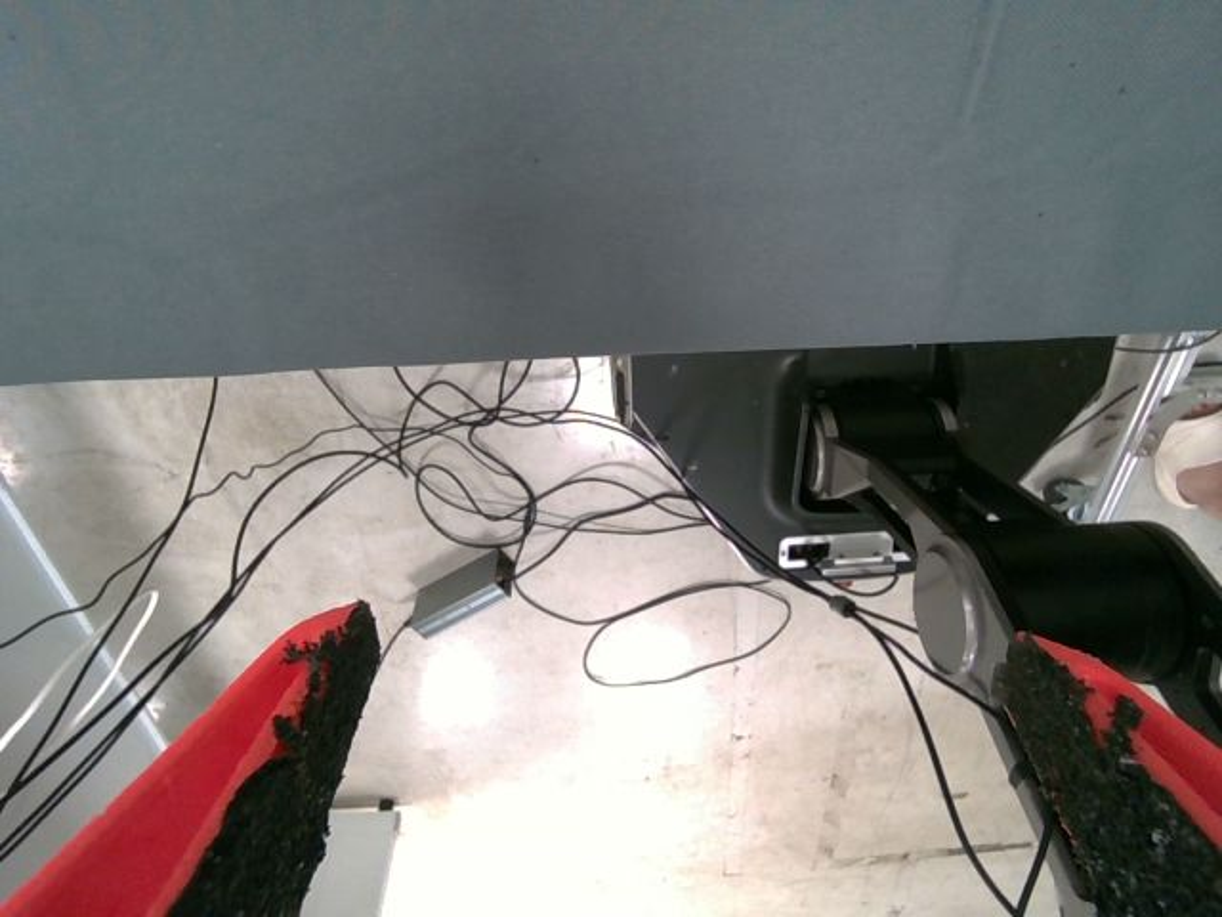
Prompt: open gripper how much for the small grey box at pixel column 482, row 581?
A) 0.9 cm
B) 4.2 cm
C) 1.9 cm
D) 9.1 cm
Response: D

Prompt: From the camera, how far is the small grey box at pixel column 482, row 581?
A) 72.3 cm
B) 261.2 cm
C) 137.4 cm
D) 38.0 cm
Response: C

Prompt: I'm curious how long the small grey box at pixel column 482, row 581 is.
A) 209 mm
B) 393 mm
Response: A

